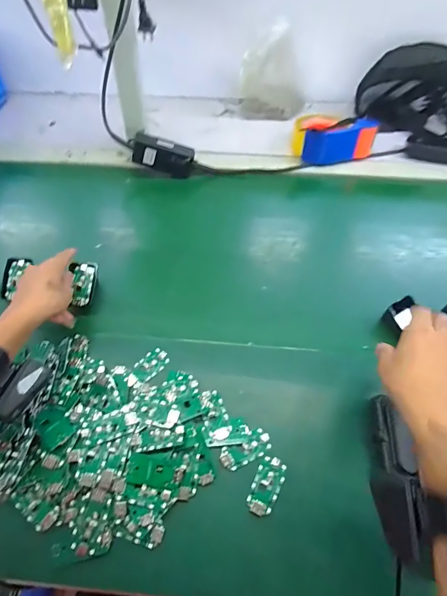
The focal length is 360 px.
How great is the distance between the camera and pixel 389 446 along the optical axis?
424 millimetres

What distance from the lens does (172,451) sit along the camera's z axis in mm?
410

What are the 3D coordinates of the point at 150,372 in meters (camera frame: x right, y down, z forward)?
(-0.101, 0.103, 0.474)

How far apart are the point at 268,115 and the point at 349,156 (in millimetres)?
239

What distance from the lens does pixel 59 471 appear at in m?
0.381

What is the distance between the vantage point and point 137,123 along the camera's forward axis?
685 millimetres

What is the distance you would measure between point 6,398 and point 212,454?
237mm

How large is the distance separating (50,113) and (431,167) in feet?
2.808

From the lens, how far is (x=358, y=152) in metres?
0.759

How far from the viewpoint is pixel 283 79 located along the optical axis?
83.1 cm

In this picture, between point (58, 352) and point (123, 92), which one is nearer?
point (58, 352)

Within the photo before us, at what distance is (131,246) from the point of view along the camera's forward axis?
75.1 centimetres

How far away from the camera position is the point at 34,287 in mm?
425

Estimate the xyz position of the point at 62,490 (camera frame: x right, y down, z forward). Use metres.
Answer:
(-0.181, 0.217, 0.376)

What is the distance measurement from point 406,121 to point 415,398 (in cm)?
73.0

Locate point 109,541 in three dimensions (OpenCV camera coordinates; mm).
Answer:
(-124, 265, 363)

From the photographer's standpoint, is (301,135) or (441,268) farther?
(301,135)

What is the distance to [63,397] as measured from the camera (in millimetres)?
429

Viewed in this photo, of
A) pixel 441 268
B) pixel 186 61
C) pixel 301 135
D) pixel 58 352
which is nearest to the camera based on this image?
pixel 58 352

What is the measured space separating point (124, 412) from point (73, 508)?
11.5 centimetres

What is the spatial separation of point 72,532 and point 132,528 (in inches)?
2.54

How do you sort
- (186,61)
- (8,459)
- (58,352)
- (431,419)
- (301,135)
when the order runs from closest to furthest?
(431,419) < (8,459) < (58,352) < (301,135) < (186,61)
